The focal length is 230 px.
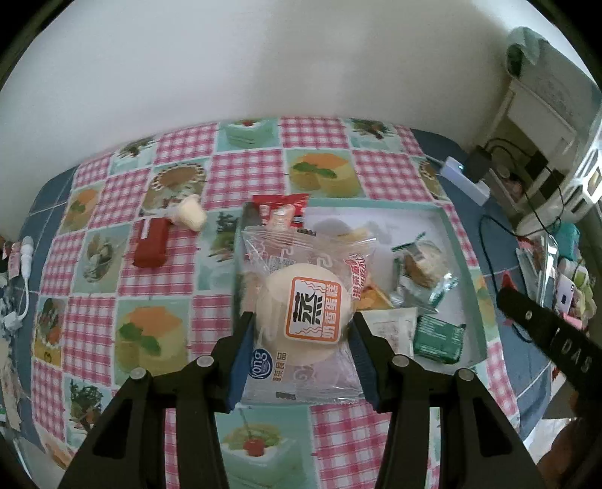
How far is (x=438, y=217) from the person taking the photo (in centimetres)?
30.7

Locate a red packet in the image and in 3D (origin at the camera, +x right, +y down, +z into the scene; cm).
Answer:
(282, 216), at (-1.9, -4.7, 25.4)

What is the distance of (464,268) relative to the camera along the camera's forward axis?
0.852ft

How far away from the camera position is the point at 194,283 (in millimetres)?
258

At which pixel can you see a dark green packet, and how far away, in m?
[438,337], 0.211 m

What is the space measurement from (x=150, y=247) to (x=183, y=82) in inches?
13.38

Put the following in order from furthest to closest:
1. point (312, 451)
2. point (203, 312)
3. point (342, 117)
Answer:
point (342, 117)
point (203, 312)
point (312, 451)

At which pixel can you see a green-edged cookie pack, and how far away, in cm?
(421, 271), 22.3 cm

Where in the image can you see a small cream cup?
(192, 214)

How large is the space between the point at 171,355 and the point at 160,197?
243 millimetres

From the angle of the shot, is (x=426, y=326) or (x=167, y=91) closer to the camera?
(x=426, y=326)

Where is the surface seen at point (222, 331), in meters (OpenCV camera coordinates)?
(-0.084, 0.079, 0.234)

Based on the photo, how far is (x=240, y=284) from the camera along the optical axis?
0.230 m

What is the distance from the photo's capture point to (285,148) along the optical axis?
36.6cm

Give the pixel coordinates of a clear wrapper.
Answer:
(305,312)

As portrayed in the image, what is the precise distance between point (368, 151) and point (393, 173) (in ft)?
0.213

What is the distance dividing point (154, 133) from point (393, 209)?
0.513 m

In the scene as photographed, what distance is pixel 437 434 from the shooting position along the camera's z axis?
171mm

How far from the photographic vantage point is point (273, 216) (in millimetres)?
249

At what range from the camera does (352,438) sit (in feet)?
0.590

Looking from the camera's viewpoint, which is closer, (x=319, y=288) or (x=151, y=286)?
(x=319, y=288)

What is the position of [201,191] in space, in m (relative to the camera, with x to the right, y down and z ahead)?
(-0.151, -0.104, 0.322)

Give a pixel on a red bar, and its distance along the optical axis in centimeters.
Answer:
(152, 245), 25.1 centimeters
